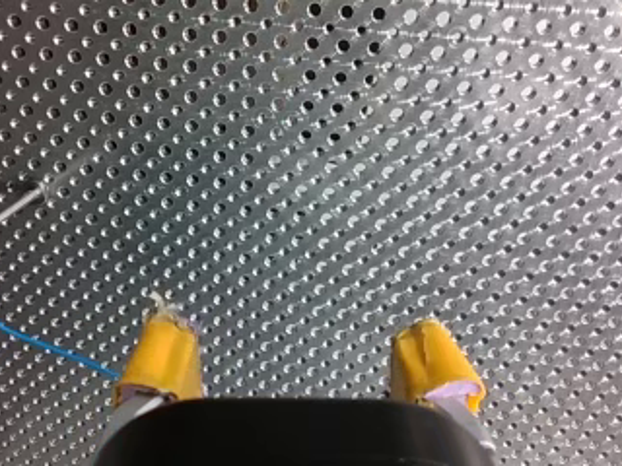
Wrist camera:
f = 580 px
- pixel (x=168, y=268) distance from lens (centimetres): 45
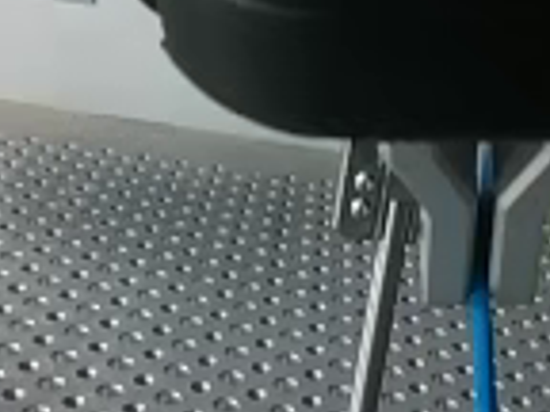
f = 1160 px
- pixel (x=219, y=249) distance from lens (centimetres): 54
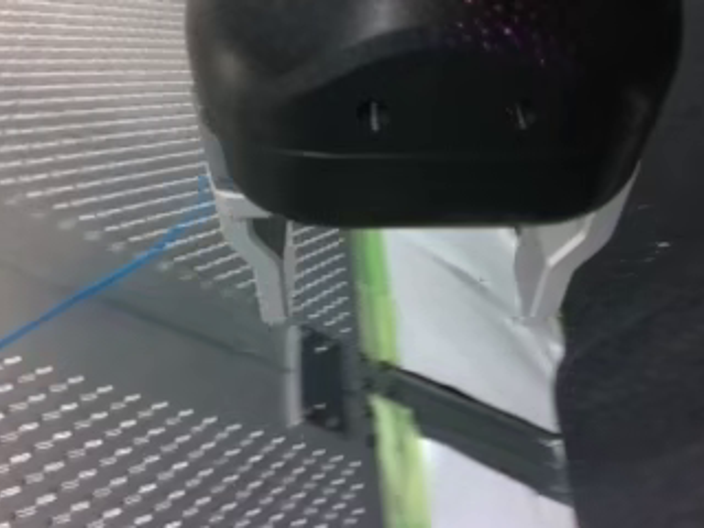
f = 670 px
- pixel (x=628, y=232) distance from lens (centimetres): 96
